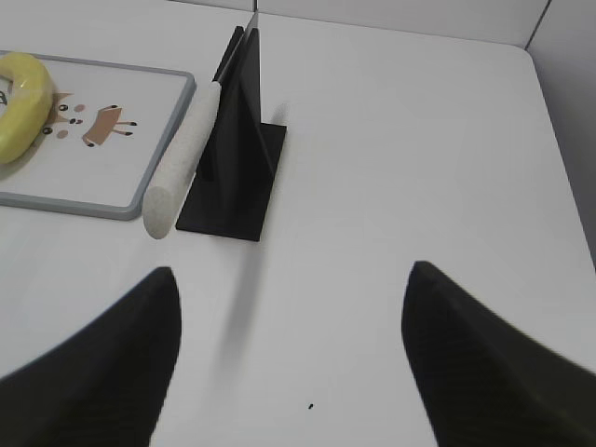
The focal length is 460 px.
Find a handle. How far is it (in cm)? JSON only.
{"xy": [172, 177], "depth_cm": 26.3}
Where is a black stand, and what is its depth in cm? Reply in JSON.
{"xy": [226, 202], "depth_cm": 40.3}
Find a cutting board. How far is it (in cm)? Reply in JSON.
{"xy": [116, 114], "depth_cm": 50.8}
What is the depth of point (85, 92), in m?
0.528
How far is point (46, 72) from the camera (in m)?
0.508
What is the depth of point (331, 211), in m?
0.446
